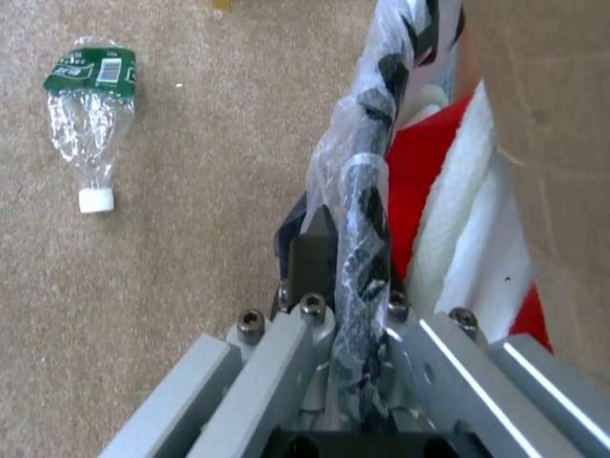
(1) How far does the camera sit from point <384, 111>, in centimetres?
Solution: Roughly 12.6 centimetres.
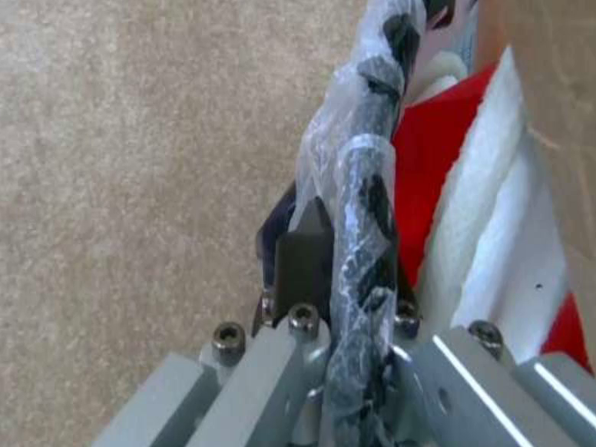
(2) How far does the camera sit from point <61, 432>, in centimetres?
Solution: Roughly 32.2 centimetres.
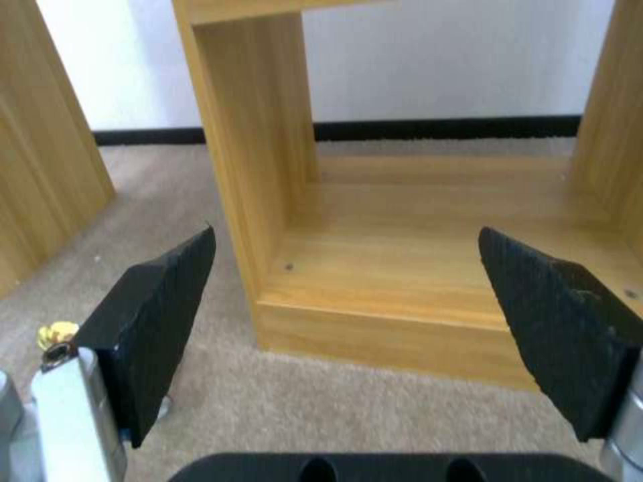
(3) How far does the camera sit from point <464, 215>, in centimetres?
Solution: Roughly 57.7 centimetres.
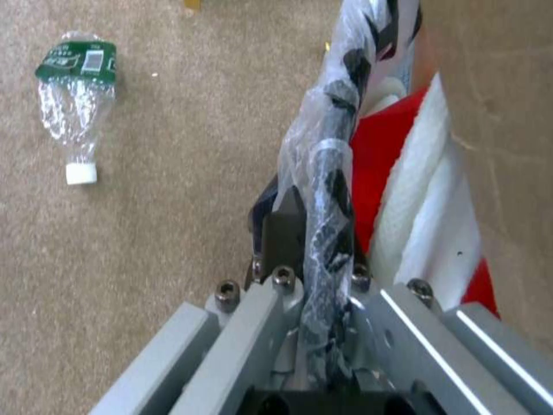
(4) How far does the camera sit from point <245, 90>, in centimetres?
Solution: Roughly 45.3 centimetres.
